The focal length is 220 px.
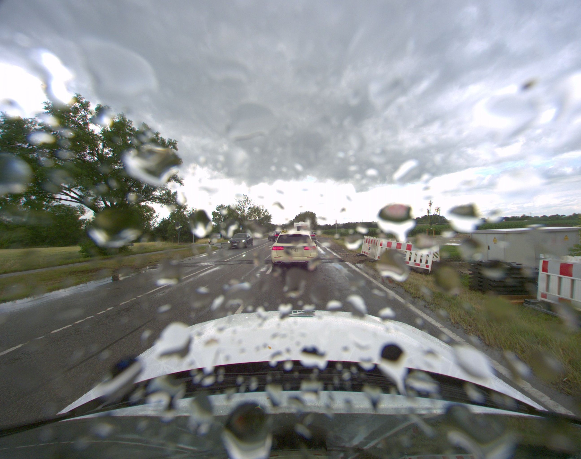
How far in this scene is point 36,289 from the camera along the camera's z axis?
6749 mm

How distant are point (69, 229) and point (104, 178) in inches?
2421

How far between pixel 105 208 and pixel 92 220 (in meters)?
55.7

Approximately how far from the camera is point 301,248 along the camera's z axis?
7820mm

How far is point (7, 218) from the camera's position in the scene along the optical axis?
6203 cm

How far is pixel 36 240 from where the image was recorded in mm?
57616

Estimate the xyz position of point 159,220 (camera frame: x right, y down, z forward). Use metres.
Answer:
(-44.10, -2.34, 70.92)

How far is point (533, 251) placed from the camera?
9.38 metres

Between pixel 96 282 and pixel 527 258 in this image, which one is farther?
pixel 527 258

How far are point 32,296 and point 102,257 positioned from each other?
43.8 feet

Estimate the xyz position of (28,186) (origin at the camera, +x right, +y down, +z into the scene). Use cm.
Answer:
(-1726, -266, 1410)

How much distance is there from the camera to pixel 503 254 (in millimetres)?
9601

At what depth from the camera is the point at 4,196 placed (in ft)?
41.0

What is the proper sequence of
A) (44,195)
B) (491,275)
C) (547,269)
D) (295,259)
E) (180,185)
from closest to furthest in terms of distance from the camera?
1. (547,269)
2. (491,275)
3. (295,259)
4. (44,195)
5. (180,185)

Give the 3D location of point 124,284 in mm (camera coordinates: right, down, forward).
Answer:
(-5477, 1782, 6983)

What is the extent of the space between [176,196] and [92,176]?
726 cm

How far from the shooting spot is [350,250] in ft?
51.3

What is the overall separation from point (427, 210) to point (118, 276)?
19433 mm

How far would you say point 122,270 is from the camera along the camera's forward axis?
10692 mm

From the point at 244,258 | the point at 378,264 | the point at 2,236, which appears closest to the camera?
the point at 378,264

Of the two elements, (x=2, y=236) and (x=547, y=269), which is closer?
(x=547, y=269)

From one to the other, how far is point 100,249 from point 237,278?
1782cm

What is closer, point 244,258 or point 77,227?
point 244,258
